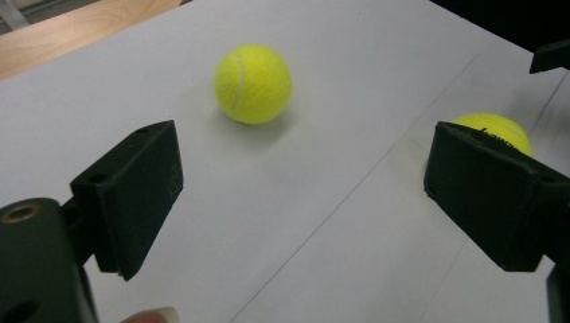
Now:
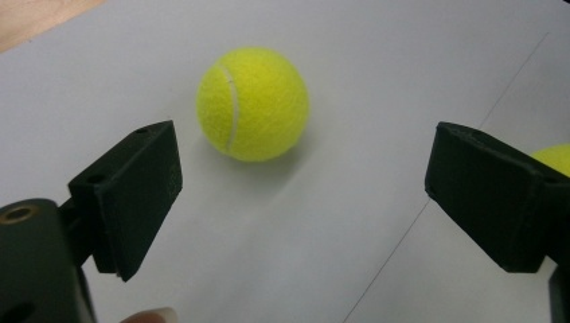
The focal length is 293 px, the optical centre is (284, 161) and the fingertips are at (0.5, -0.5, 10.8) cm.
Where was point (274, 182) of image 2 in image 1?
[266, 142]
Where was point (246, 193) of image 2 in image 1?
[245, 147]
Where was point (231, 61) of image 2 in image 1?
[239, 49]
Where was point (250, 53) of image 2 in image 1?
[252, 45]
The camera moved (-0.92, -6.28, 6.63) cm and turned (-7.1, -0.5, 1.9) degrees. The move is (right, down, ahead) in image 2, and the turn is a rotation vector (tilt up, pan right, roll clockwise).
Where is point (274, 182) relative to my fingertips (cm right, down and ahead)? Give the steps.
In image 1: (266, 142)
Lens distortion: small
With the camera's turn undone = (266, 142) rotated by (7.1, 0.5, -1.9) degrees = (267, 106)
Shift in y = 106 - 182 = -76 px
Pixels from centre = 106 - 161 = -55 px
Depth = (focal length · move down - pixels from centre · move ahead) / shift = (293 · (-6.28) - (-55) · 6.63) / (-76) = (-1840.04 - (-364.65)) / (-76) = -1475.39 / (-76) = 19.4 cm
Right of the camera = (x - centre x) · depth / focal length = (274 - 284) · 19.4 / 293 = -0.7 cm
Down from the camera = (y - centre y) · depth / focal length = (182 - 161) · 19.4 / 293 = 1.4 cm
From the fingertips = (right, down, depth) - fingertips = (-0.7, 1.4, 19.4) - (0.5, -0.5, 10.8) = (-1.2, 1.9, 8.6) cm
Between the fingers? no
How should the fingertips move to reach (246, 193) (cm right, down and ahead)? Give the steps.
In image 1: (245, 147)
Lens distortion: small
With the camera's turn undone = (245, 147) rotated by (7.1, 0.5, -1.9) degrees = (246, 112)
Shift in y = 112 - 193 = -81 px
Pixels from centre = 112 - 161 = -49 px
Depth = (focal length · move down - pixels from centre · move ahead) / shift = (293 · (-6.28) - (-49) · 6.63) / (-81) = (-1840.04 - (-324.87)) / (-81) = -1515.17 / (-81) = 18.7 cm
Right of the camera = (x - centre x) · depth / focal length = (246 - 284) · 18.7 / 293 = -2.4 cm
Down from the camera = (y - centre y) · depth / focal length = (193 - 161) · 18.7 / 293 = 2.0 cm
From the fingertips = (right, down, depth) - fingertips = (-2.4, 2.0, 18.7) - (0.5, -0.5, 10.8) = (-2.9, 2.5, 7.9) cm
Between the fingers? no
